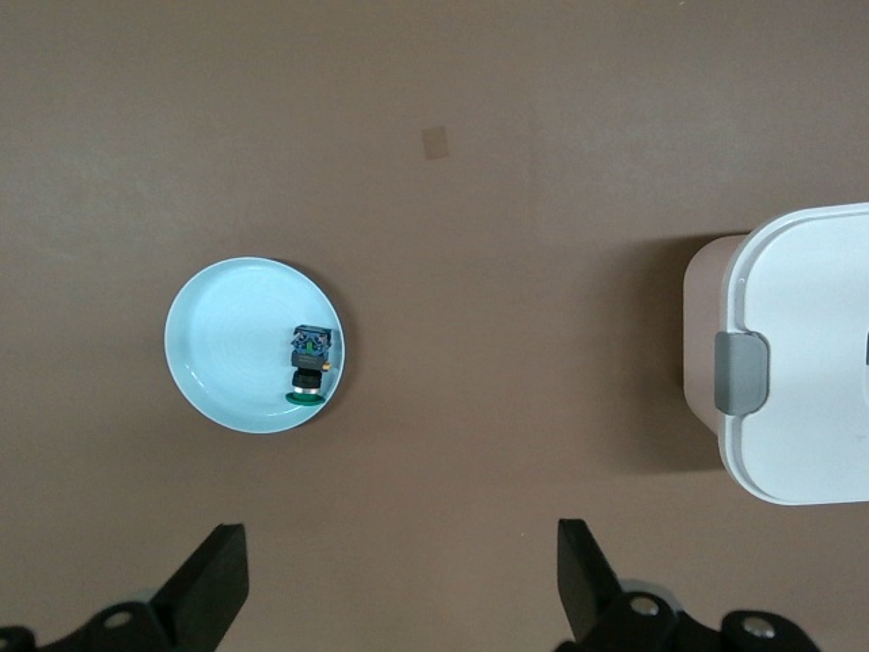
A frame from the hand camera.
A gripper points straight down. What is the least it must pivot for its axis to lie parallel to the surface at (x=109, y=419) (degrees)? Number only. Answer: 90
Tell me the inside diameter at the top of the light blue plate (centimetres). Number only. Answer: 16.6
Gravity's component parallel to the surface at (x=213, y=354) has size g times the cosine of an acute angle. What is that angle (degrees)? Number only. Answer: 88
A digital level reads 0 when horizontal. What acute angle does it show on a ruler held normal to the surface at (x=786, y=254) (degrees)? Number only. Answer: 88
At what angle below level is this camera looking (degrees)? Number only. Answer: 80
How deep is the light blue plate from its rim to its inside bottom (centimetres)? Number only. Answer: 1.4
